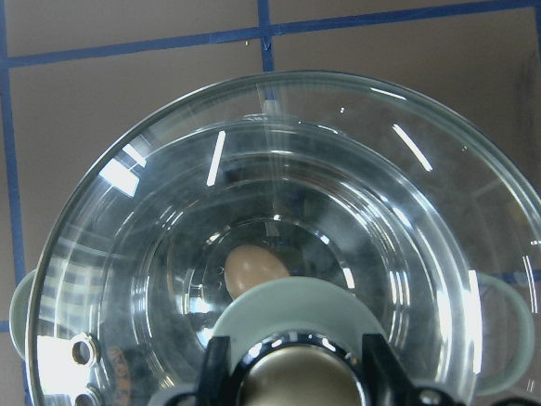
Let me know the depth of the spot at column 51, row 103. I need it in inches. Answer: 15.2
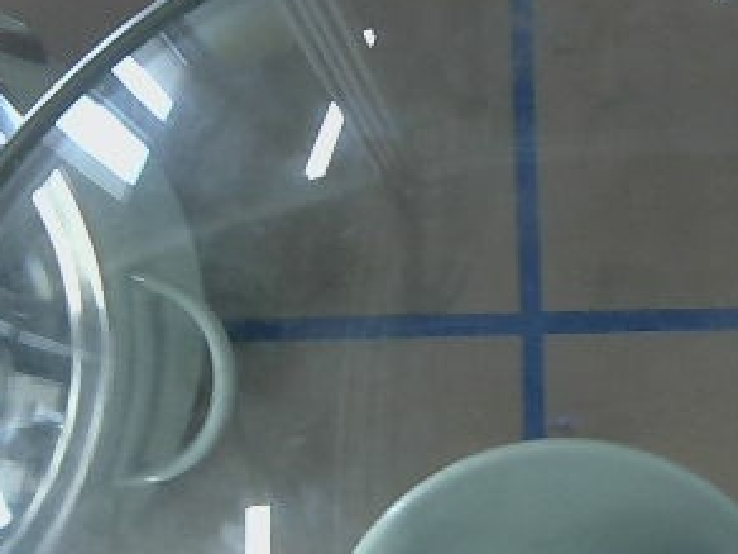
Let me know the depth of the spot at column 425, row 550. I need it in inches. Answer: 6.0
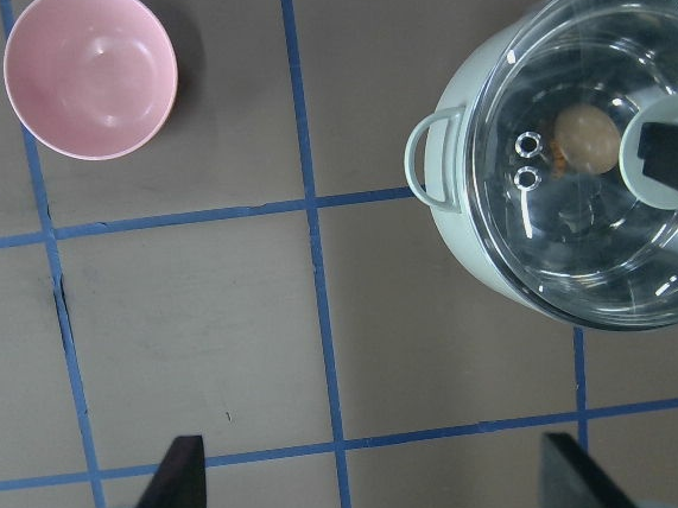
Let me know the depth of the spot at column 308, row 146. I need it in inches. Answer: 19.4
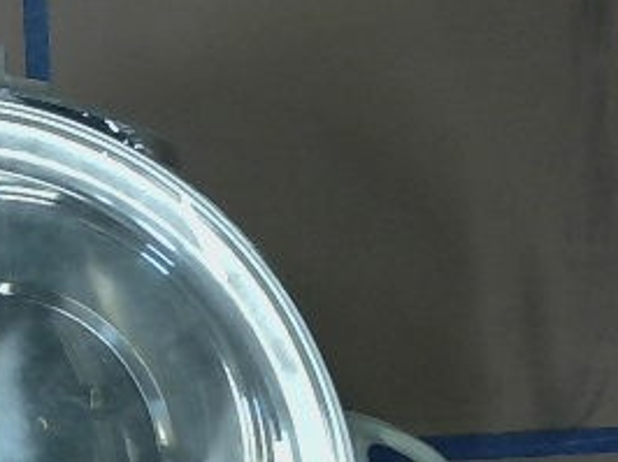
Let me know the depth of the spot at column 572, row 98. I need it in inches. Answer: 17.3
